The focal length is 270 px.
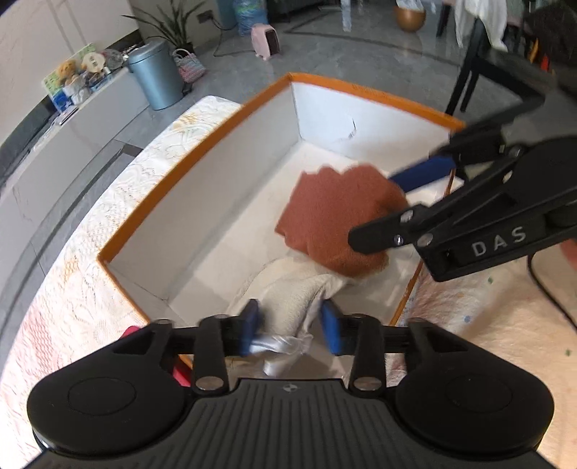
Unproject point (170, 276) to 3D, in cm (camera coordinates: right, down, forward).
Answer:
(-12.1, 3.6, 25.3)

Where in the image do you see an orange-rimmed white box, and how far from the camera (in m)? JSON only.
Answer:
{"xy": [221, 165], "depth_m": 0.258}

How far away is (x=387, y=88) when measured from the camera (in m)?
1.097

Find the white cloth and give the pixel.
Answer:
(288, 289)

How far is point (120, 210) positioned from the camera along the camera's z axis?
0.326 meters

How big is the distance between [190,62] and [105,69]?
0.542m

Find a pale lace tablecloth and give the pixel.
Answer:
[72, 274]

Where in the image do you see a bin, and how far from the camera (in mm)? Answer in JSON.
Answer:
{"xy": [155, 82], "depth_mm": 1137}

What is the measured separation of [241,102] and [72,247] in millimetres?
1095

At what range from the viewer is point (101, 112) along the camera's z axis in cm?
108.2

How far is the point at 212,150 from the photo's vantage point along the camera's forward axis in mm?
242

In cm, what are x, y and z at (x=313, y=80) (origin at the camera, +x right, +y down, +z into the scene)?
(2.7, -18.0, 26.5)

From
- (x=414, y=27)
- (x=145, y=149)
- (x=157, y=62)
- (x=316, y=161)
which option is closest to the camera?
(x=316, y=161)

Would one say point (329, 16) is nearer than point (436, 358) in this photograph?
No

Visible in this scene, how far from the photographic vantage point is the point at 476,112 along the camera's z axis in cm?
92.4

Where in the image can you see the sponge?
(335, 215)

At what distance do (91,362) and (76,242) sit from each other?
0.368 m

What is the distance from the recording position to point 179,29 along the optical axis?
1.232m

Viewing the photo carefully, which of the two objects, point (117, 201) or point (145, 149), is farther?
point (145, 149)

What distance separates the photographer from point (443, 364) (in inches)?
2.35

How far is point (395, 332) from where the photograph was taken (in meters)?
0.086

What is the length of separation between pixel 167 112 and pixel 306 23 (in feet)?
5.022
